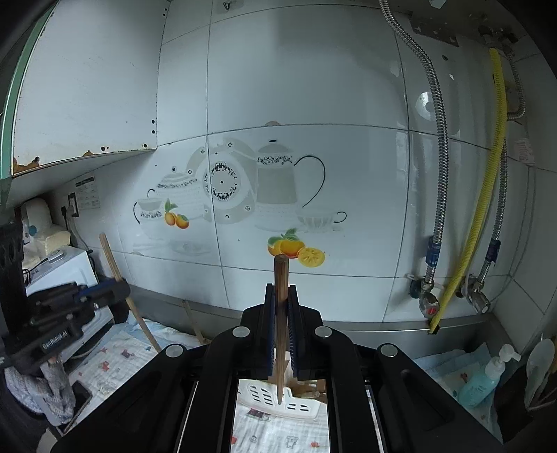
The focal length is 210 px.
* **pixel (x=383, y=316)/pixel (x=130, y=284) farther from lens:** Pixel (x=130, y=284)
* **farther one between pixel (x=308, y=260) and pixel (x=194, y=261):** Pixel (x=194, y=261)
* **range to pixel (x=330, y=338):** 7 cm
* **viewer distance to pixel (x=242, y=59):** 27 cm
* **pixel (x=205, y=189) depth value:** 37 cm
* **3D dist pixel (x=383, y=316) to pixel (x=194, y=261):** 41 cm
